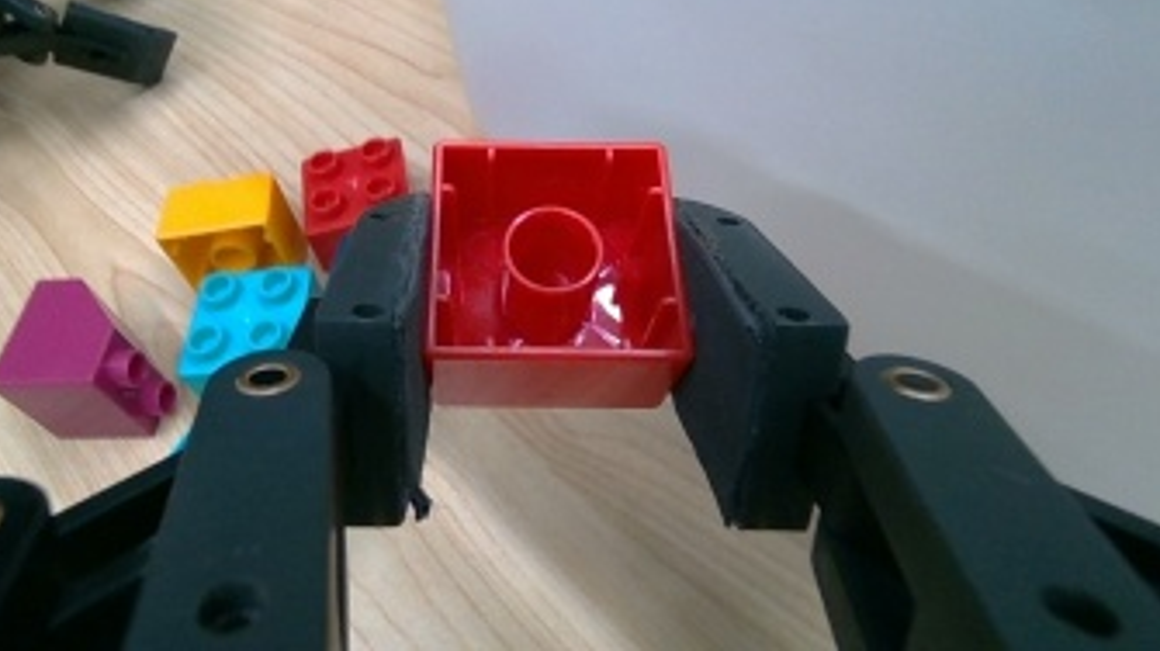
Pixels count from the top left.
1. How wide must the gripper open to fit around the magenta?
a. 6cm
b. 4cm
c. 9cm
b.
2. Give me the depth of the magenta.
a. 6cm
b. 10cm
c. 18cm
c.
